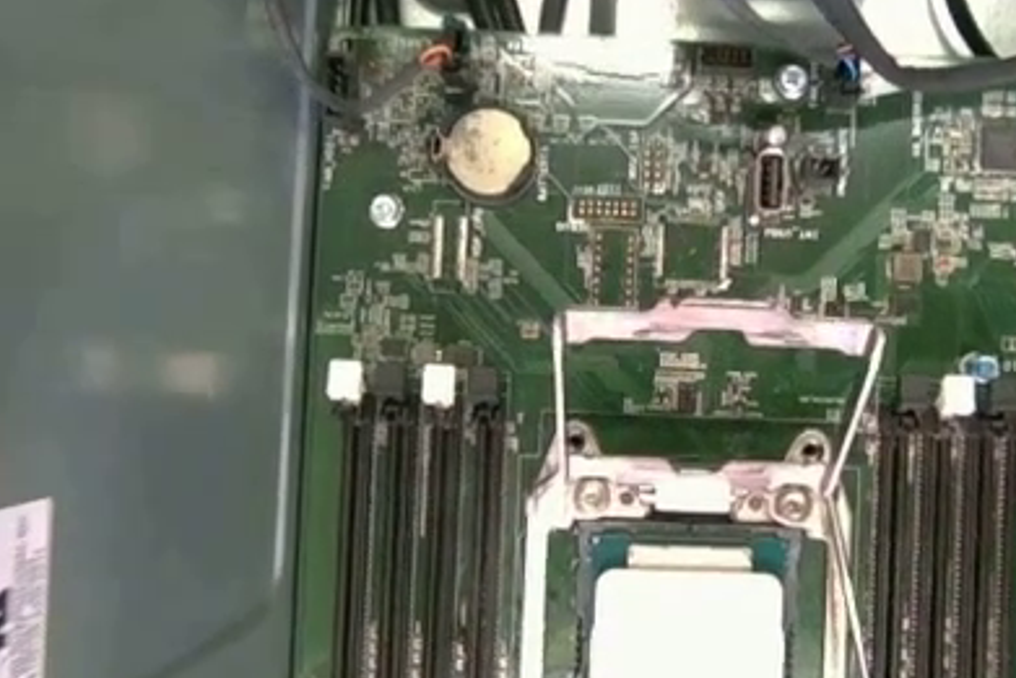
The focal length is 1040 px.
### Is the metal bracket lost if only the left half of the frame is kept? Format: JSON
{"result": "yes"}

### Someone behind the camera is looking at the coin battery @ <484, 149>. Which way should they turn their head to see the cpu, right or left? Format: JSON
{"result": "right"}

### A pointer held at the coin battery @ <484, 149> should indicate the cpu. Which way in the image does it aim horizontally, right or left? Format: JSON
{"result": "right"}

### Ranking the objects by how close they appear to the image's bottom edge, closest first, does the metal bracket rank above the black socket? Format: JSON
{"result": "no"}

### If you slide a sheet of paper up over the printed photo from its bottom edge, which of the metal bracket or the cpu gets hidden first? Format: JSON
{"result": "the cpu"}

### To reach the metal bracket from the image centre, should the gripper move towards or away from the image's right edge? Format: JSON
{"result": "towards"}

